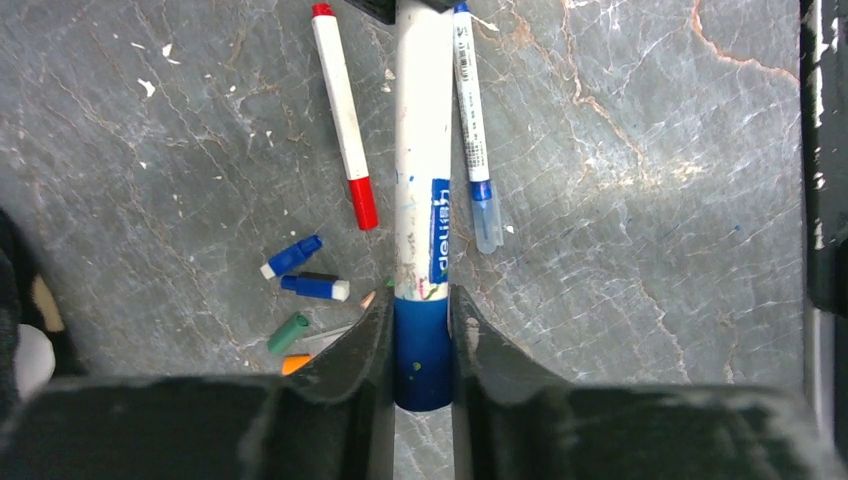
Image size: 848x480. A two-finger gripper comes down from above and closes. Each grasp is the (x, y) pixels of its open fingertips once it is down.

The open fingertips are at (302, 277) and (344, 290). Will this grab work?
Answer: No

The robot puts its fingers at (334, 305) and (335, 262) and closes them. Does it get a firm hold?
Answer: Yes

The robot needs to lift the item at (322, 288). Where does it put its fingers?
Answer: [[321, 304], [325, 262]]

